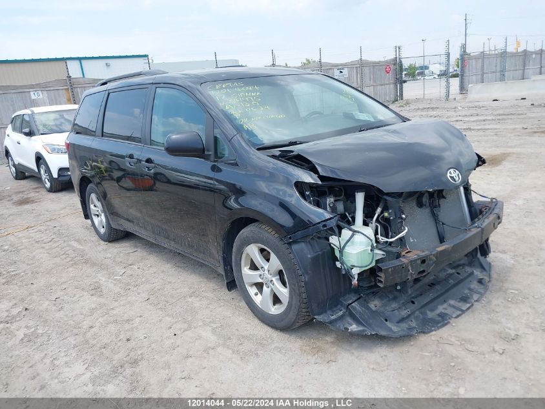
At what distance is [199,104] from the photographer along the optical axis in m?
3.76

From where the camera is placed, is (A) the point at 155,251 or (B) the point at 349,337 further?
(A) the point at 155,251

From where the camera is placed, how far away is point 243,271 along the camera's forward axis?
3.52 m

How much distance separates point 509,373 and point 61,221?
6685mm

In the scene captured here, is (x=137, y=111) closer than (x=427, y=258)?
No

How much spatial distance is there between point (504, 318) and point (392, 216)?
1209 millimetres

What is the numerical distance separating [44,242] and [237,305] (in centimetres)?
371

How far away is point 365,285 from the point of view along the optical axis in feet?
10.1

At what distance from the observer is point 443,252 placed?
303 cm

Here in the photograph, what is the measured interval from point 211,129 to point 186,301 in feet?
5.26

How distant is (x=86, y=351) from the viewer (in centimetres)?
345

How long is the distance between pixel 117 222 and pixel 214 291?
6.16 feet

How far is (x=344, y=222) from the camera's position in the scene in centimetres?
313

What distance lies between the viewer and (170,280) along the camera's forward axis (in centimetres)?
456

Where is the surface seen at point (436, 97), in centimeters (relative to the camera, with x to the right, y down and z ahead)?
(992, -647, 2657)

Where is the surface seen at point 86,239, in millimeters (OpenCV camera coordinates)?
(-2603, 489, 6174)

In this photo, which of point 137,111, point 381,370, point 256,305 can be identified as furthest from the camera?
point 137,111

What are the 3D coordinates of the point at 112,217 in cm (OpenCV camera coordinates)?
(-197, 16, 543)

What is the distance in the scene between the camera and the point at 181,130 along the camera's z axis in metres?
3.94

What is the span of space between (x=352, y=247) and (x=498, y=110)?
52.1 feet

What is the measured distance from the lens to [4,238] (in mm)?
6604

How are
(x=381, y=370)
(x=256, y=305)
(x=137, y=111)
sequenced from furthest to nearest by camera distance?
(x=137, y=111) > (x=256, y=305) > (x=381, y=370)

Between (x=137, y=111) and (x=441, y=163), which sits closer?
(x=441, y=163)
